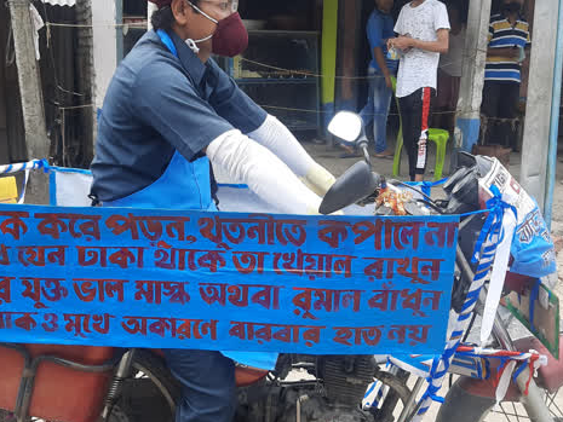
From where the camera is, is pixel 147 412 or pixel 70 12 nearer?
pixel 147 412

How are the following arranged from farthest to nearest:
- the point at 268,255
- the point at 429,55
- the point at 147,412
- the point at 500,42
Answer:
the point at 500,42 > the point at 429,55 > the point at 147,412 > the point at 268,255

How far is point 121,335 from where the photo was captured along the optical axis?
2.04m

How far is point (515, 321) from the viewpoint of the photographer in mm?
2317

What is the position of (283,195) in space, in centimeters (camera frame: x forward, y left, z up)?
(193, -1, 4)

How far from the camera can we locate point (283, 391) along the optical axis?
234 centimetres

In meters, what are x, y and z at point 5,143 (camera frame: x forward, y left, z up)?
(9.41, 3.67, 0.90)

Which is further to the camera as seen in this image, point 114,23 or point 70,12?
point 70,12

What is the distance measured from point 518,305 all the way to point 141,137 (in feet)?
4.14

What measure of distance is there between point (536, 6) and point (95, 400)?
173 inches

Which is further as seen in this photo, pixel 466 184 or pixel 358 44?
pixel 358 44

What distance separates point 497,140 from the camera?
973 cm

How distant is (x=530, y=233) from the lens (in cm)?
212

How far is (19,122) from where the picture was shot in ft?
30.8

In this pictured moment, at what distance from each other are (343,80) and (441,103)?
5.17 feet

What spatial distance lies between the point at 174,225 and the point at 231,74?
743 cm

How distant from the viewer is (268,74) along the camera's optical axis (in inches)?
375

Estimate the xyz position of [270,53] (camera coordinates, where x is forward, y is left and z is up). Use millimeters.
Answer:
(9677, 152, 2088)

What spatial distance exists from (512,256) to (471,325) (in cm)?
25

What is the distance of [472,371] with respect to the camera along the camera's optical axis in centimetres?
229

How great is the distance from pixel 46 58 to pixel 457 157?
27.1 ft

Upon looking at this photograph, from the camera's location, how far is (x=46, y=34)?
28.1ft

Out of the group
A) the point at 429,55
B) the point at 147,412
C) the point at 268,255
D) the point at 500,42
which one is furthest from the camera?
the point at 500,42
